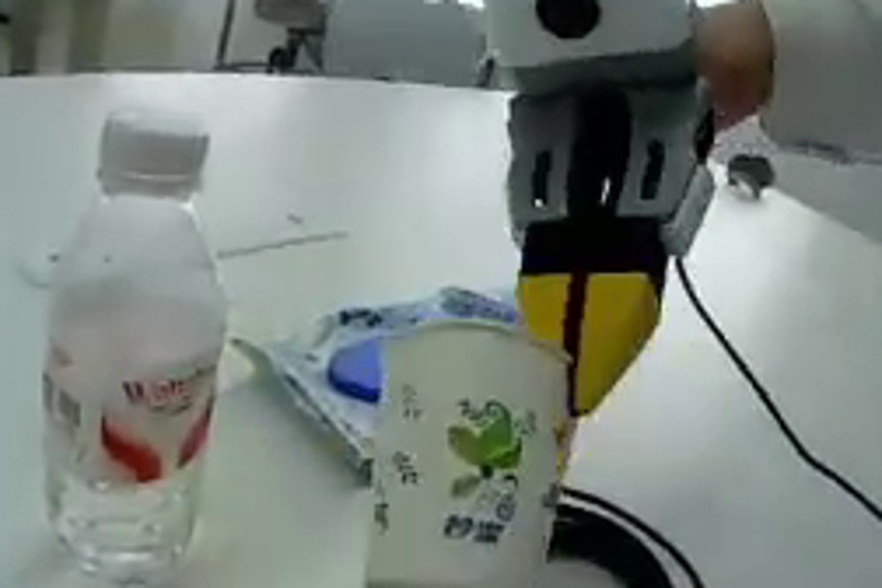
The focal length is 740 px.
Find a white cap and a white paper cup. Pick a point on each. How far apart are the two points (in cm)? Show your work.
White cap: at (155, 148), depth ≈ 19.4 cm
White paper cup: at (474, 418), depth ≈ 21.4 cm
Offset across the image ≈ 11.8 cm
Depth offset = 21.4 - 19.4 = 2.0 cm
Distance = √(offset across the image² + depth offset²) = √(11.8² + 2.0²) = 12.0 cm
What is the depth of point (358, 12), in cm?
313.0
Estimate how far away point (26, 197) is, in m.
0.564
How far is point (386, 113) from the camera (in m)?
1.187
